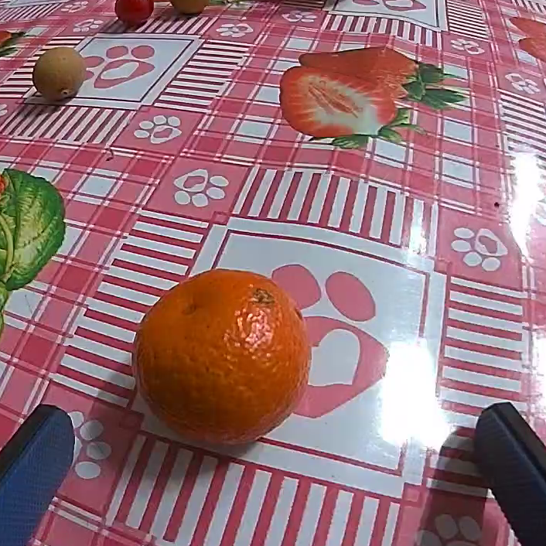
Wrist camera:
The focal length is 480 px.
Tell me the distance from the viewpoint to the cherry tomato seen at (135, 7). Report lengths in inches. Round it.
9

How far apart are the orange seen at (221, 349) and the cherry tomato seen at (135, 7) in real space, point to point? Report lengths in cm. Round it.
23

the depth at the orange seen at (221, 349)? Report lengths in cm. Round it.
9

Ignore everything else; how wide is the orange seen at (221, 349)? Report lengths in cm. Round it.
4

